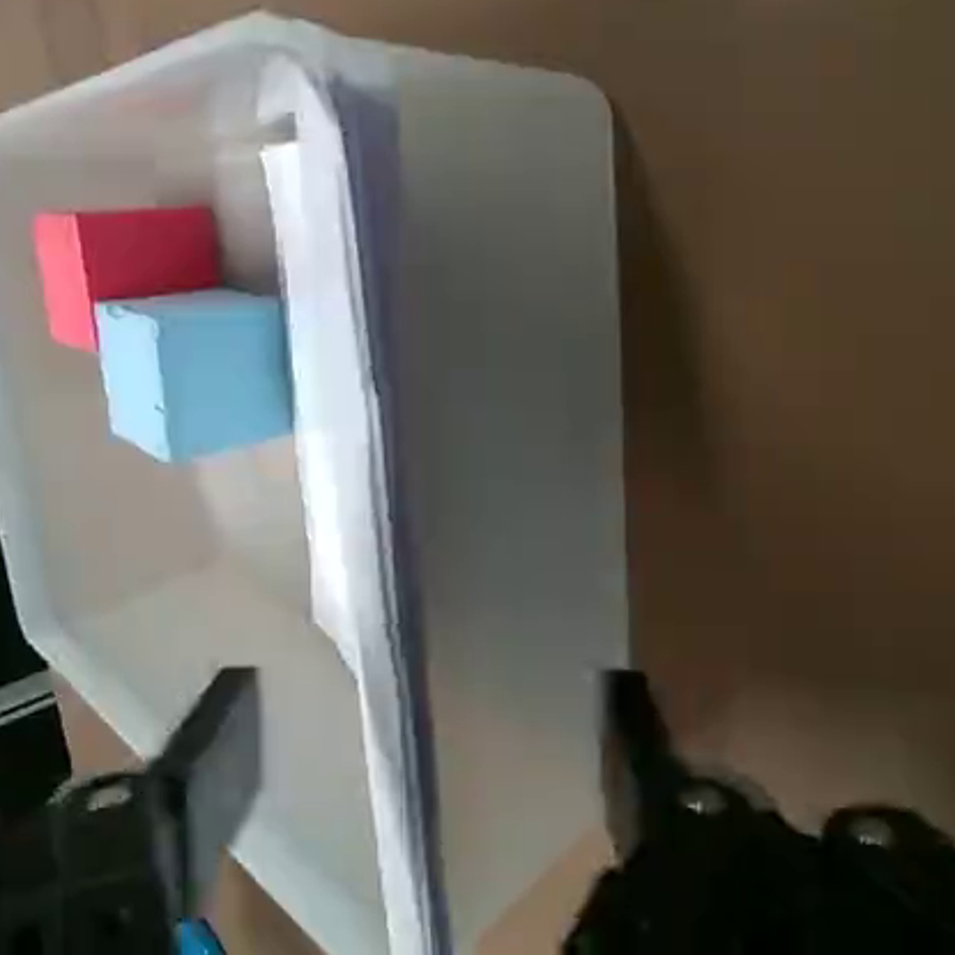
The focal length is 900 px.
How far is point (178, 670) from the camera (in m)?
0.40
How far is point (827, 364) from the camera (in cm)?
20.6
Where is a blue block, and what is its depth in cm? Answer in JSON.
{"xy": [201, 371], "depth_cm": 35.8}
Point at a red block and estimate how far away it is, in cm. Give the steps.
Pixel: (120, 261)
Endpoints: (43, 284), (219, 273)
Apparent size = √((219 - 43)² + (284 - 273)²) = 176 px
True size ≈ 8.3 cm
Distance from the camera = focal length · true size / apparent size = 900 · 8.3 / 176 = 42.4 cm
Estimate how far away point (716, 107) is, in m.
0.21
